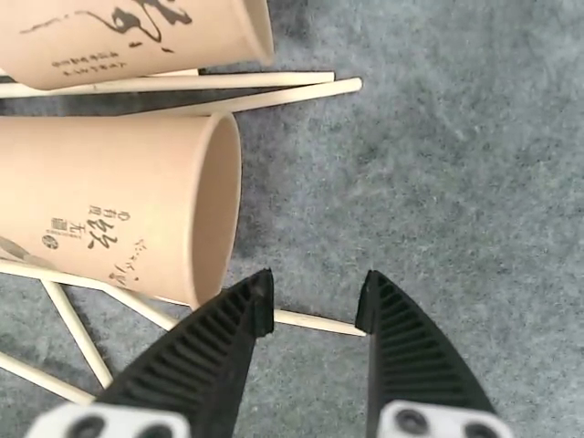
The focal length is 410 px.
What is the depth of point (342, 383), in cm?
20.6
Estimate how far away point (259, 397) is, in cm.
20.7
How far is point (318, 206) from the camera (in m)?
0.192
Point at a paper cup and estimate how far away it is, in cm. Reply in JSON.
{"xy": [124, 203], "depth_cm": 12.7}
